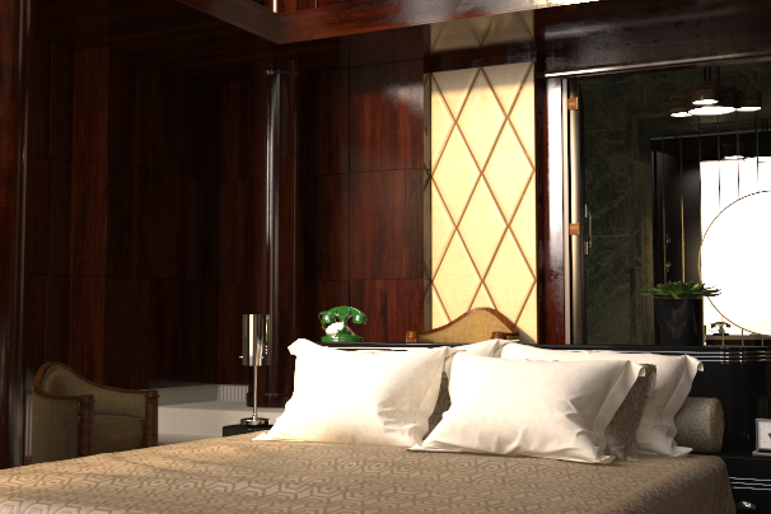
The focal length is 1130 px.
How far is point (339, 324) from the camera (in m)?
4.063
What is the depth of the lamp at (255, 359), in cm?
400.5
